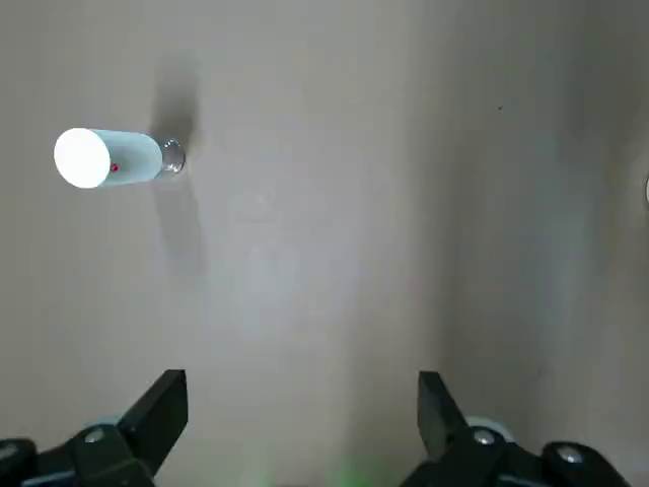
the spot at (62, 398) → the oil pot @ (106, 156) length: 49.9 cm
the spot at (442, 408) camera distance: 11.4 cm
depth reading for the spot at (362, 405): 63.1 cm
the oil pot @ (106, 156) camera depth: 38.7 cm
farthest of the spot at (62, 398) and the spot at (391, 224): The spot at (62, 398)
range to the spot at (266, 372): 62.8 cm
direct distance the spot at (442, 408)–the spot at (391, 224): 45.9 cm
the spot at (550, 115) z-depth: 51.4 cm
